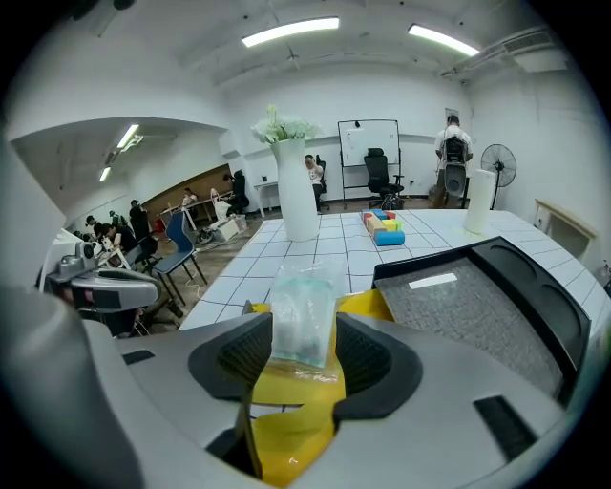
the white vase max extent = 0.23 meters
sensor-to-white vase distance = 0.32 meters
